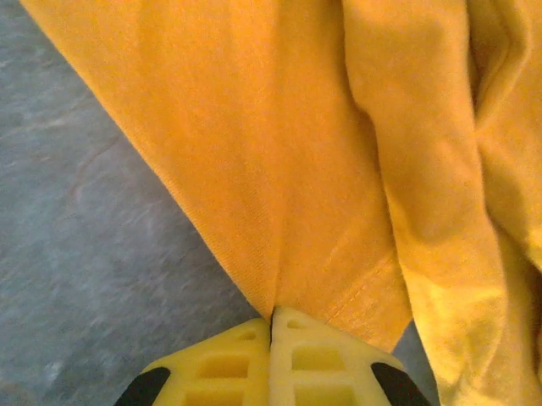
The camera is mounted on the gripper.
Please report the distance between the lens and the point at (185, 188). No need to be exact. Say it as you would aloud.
nine centimetres

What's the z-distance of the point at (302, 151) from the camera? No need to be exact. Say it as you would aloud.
ten centimetres

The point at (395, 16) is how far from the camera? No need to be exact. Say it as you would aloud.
nine centimetres

